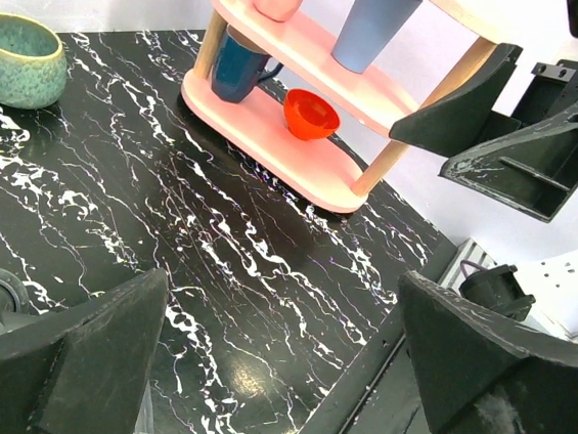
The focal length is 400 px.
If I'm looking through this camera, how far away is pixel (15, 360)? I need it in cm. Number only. 6.7
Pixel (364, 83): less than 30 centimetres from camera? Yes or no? No.
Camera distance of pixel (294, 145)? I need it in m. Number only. 0.732
